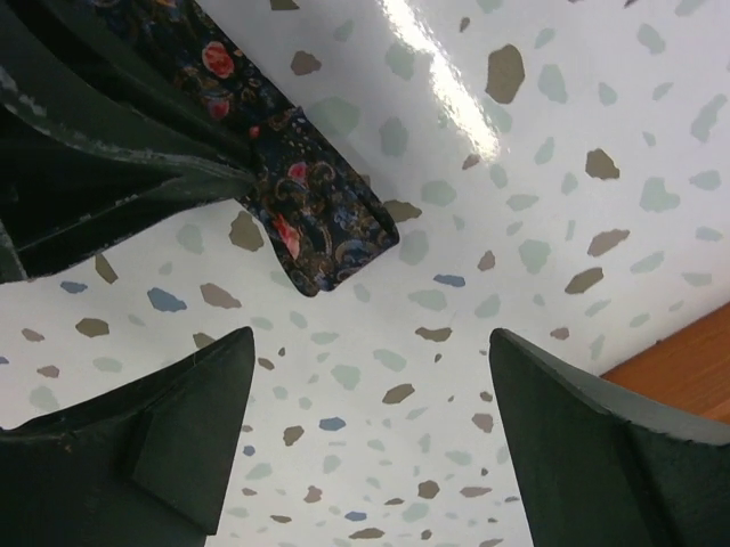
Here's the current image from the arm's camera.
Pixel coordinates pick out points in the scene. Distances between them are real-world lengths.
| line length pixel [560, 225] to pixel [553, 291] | 0.038 metres |
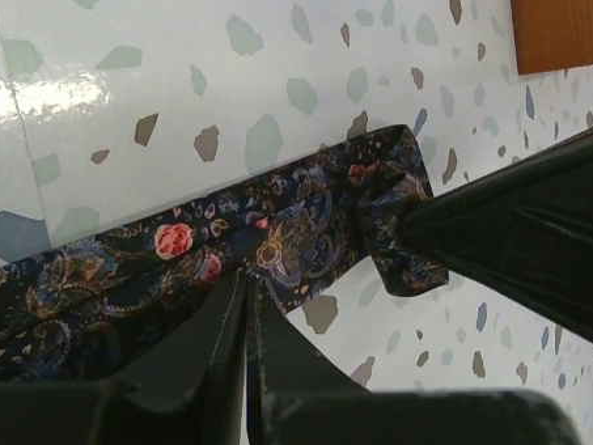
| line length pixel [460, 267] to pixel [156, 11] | 0.113 metres |
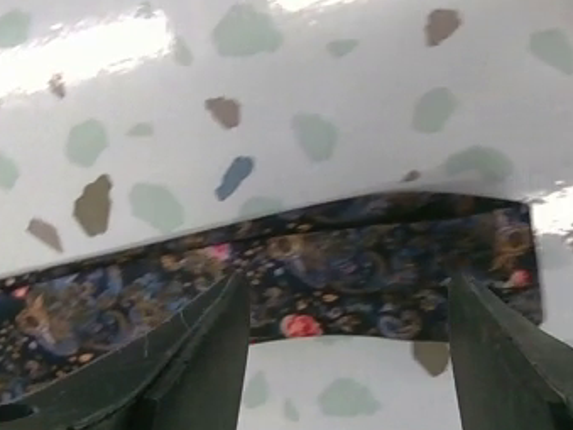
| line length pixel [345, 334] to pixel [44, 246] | 0.101 metres |
